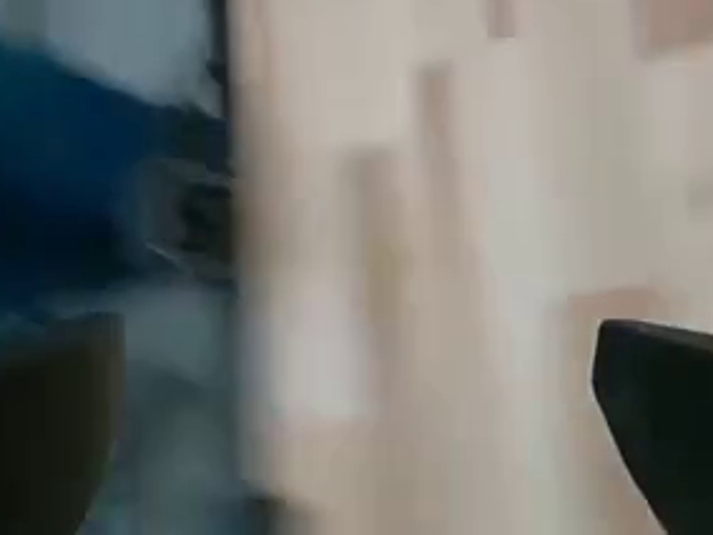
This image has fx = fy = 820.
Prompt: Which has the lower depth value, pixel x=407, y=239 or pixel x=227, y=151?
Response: pixel x=407, y=239

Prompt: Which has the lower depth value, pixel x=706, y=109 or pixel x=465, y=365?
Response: pixel x=706, y=109

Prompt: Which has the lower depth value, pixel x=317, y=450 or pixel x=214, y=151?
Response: pixel x=317, y=450

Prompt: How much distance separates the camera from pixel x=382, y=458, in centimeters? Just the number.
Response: 33.8

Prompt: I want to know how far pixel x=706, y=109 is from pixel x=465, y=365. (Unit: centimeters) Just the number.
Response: 12.2

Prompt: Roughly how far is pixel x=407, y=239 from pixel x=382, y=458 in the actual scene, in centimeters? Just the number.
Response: 8.9

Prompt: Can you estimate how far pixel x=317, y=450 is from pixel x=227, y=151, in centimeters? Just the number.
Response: 15.4

